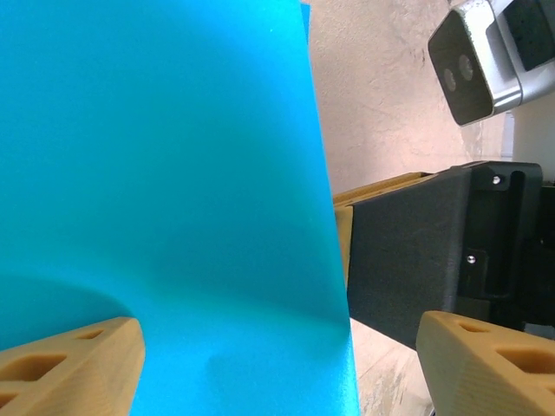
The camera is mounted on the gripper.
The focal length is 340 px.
Estimate the distance that separates the teal-blue paper at pixel (156, 191) and the point at (381, 188). Give it in centimetres.
Just about 9.6cm.
depth of the teal-blue paper at pixel (156, 191)
Give it in centimetres.
About 9.1cm.
Depth to the point at (441, 307), please. Give it in centimetres.
10.2cm or so.
What distance separates the point at (441, 307) from the point at (339, 295) (centimetres)?
It's about 3.1cm.
